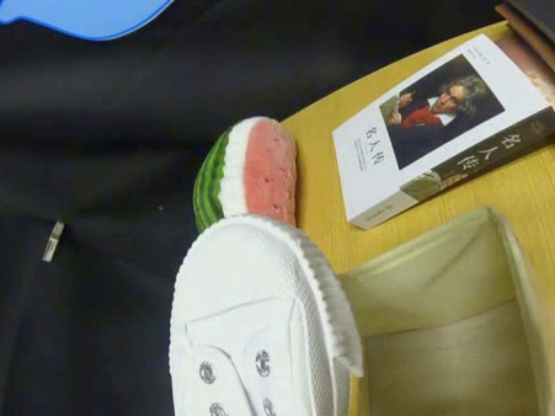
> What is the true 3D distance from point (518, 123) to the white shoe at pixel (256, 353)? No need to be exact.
35 centimeters
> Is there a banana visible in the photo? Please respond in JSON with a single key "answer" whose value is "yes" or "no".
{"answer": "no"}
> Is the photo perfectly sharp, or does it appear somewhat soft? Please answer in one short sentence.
The photo appears somewhat soft, with fine details lacking crispness.
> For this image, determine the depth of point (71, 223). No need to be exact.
That's 100 centimeters.
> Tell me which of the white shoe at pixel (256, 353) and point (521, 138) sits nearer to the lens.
I'd say the white shoe at pixel (256, 353).
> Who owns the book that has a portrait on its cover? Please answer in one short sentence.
The photo does not show who owns the book, so I cannot tell.
